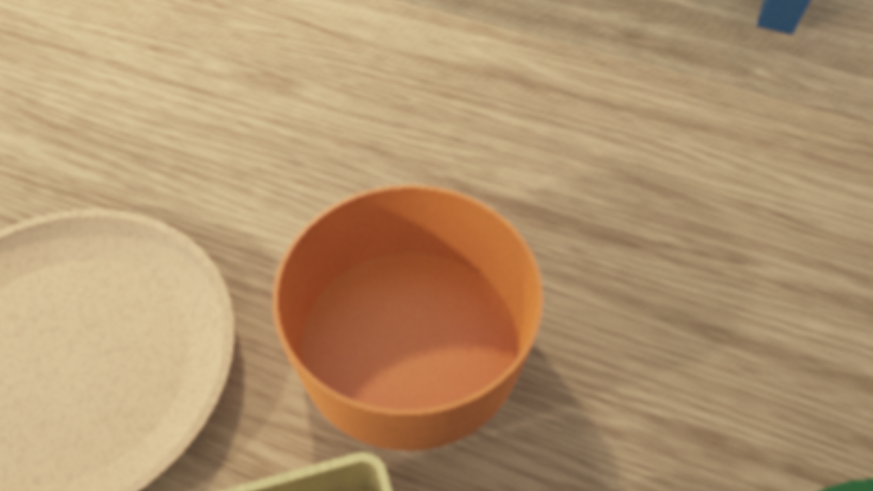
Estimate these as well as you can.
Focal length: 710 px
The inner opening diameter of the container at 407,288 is 11.2 centimeters.
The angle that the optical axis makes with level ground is 54°.
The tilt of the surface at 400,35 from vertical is 90°.
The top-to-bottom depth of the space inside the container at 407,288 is 4.7 centimeters.
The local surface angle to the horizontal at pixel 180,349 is 2°.
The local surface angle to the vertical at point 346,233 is 4°.
